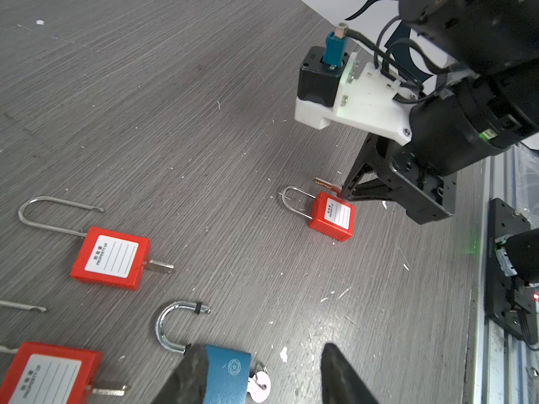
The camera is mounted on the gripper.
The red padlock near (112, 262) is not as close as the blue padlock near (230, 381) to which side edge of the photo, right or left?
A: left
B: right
B
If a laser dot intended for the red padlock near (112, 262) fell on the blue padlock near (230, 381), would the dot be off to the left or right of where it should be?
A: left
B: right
B
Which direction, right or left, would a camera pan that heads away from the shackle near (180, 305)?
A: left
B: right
B
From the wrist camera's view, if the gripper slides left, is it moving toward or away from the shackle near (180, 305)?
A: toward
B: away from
A
